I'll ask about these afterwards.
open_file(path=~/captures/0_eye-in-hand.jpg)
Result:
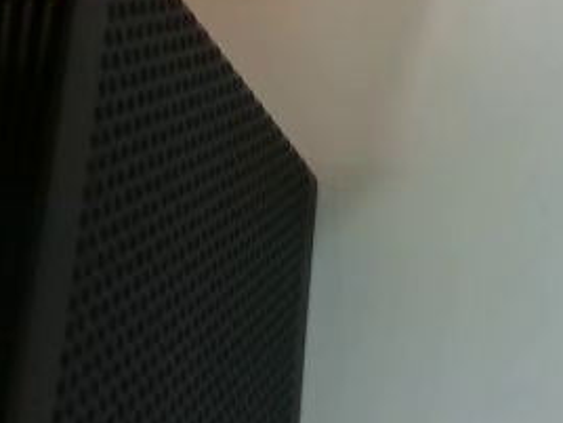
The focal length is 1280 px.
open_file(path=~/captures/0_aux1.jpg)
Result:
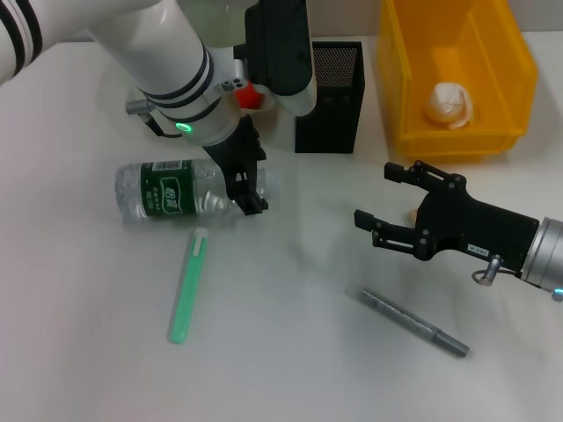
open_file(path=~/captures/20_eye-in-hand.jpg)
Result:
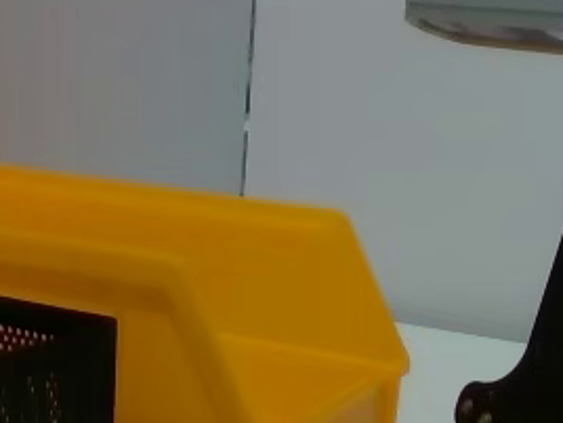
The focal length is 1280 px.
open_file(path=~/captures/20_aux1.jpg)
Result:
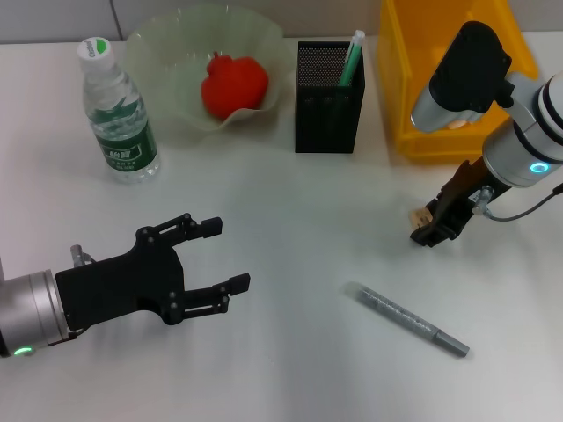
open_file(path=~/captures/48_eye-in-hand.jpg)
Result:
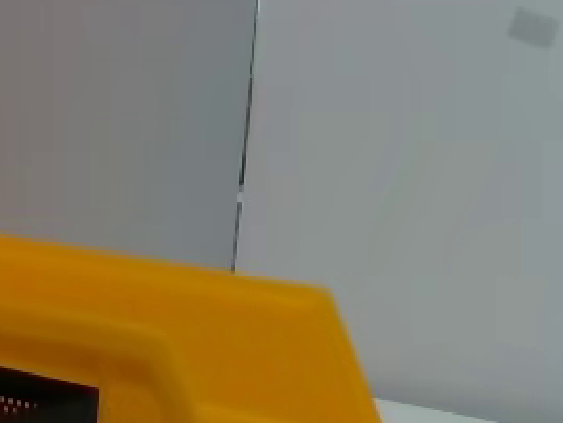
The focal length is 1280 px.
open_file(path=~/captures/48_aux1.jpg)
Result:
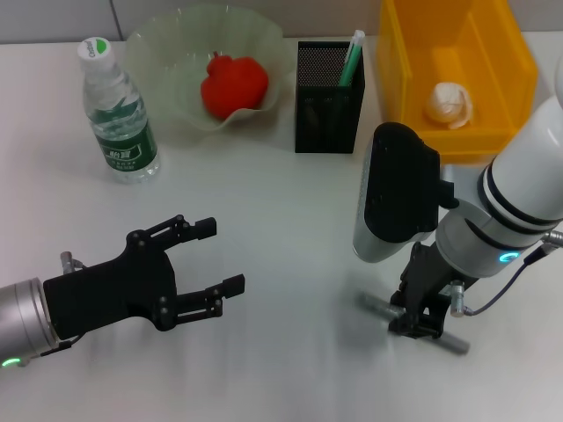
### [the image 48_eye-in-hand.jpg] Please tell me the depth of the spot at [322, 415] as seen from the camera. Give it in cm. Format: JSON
{"value_cm": 54.8}

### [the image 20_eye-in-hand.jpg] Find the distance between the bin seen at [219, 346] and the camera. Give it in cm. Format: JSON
{"value_cm": 41.8}

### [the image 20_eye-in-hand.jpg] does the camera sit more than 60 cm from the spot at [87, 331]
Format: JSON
{"value": false}

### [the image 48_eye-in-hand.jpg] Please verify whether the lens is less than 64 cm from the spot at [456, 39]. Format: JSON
{"value": false}

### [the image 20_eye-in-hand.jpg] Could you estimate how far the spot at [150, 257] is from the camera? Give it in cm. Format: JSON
{"value_cm": 41.9}

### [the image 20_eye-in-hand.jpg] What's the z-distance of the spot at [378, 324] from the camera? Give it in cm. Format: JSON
{"value_cm": 53.3}

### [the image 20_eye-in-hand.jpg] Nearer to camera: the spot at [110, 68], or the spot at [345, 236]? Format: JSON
{"value": "spot at [345, 236]"}

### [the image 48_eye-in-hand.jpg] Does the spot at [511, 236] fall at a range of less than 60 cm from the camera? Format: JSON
{"value": false}

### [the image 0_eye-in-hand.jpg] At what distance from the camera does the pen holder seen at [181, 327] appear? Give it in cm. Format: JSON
{"value_cm": 17.9}

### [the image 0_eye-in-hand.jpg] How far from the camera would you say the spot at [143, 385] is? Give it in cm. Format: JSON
{"value_cm": 16.7}

